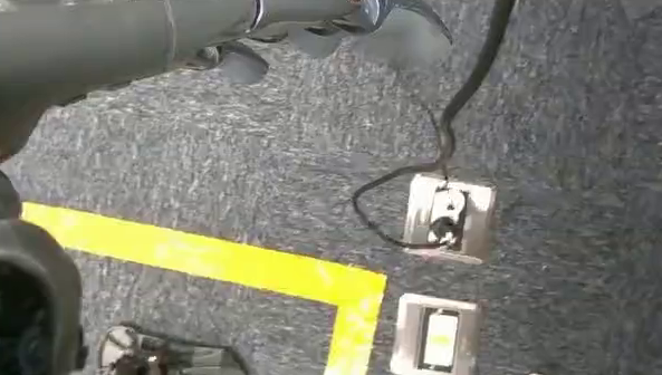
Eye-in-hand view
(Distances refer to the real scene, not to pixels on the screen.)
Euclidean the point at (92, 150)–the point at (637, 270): 66 cm
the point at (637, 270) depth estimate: 53 cm
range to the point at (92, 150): 61 cm
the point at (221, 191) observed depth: 59 cm
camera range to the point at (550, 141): 54 cm
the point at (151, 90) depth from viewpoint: 60 cm
